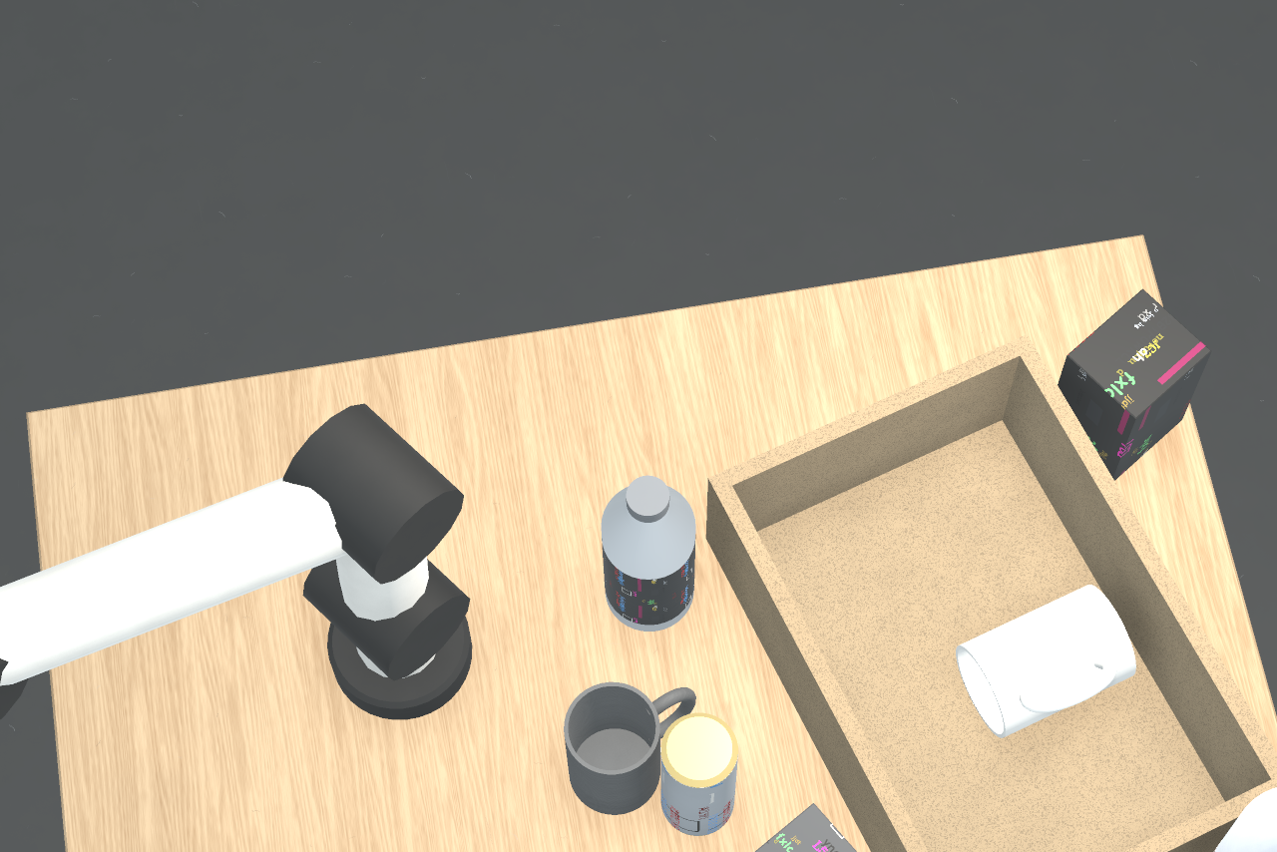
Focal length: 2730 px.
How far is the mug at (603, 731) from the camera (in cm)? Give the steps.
Actual span ≈ 7.6 cm
Edge pixels: (566, 714), (660, 757)
Apparent span = √((660 - 566)² + (757 - 714)²) = 103 px
Distance = focal length · actual span / apparent span = 2730 · 7.6 / 103 = 201.4 cm
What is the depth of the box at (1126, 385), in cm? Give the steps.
Actual span ≈ 10.7 cm
Edge pixels: (1082, 425), (1187, 330)
Apparent span = √((1187 - 1082)² + (425 - 330)²) = 142 px
Distance = focal length · actual span / apparent span = 2730 · 10.7 / 142 = 205.7 cm
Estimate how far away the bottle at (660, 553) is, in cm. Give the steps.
Actual span ≈ 6.5 cm
Edge pixels: (603, 553), (694, 553)
Apparent span = 694 - 603 = 91 px
Distance = focal length · actual span / apparent span = 2730 · 6.5 / 91 = 195.0 cm
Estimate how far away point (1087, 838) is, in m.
1.97
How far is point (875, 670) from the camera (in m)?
2.02
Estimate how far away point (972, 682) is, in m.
2.01
